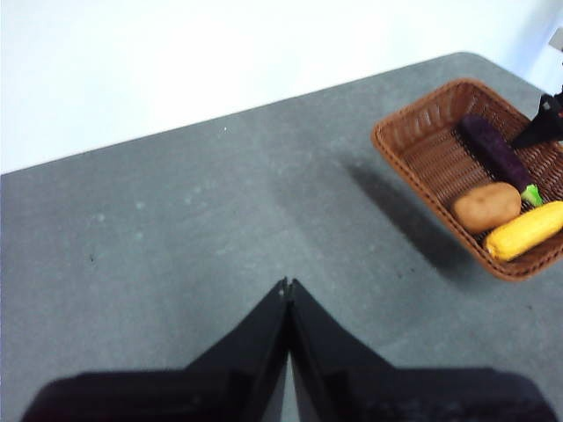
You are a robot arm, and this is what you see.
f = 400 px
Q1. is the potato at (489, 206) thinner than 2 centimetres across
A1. No.

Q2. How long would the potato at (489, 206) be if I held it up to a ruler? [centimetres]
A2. 8.7 centimetres.

